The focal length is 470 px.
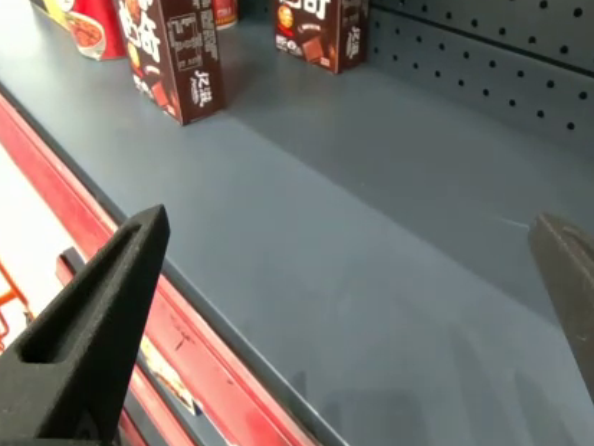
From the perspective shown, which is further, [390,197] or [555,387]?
[390,197]

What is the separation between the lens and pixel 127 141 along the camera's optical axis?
1.146 ft

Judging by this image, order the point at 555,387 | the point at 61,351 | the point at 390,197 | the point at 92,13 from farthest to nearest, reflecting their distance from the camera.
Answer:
the point at 92,13
the point at 390,197
the point at 555,387
the point at 61,351

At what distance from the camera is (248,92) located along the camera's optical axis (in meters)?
0.40

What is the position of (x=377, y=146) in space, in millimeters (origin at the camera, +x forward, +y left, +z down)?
(334, -58, -55)

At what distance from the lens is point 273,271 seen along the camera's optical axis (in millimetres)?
261

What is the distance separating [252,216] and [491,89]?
0.719 ft

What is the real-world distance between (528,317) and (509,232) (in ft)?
0.19

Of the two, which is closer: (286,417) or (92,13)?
(286,417)

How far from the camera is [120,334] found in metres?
0.09

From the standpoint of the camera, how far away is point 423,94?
0.39 m

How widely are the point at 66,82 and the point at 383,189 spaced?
0.29 meters

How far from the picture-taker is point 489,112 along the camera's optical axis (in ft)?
1.21

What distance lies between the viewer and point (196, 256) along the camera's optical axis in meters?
0.27

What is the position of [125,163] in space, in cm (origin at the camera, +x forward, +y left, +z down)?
(33.2, 11.8, -4.1)

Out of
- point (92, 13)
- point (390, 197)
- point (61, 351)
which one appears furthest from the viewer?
point (92, 13)

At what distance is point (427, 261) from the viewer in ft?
0.86

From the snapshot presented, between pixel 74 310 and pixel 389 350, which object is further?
pixel 389 350

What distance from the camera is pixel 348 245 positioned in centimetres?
27.2

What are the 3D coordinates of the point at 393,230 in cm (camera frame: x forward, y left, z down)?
(27.9, -5.8, 0.5)

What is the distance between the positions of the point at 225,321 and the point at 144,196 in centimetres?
11.2

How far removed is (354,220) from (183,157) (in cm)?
13.1

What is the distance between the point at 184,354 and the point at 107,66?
0.28 meters
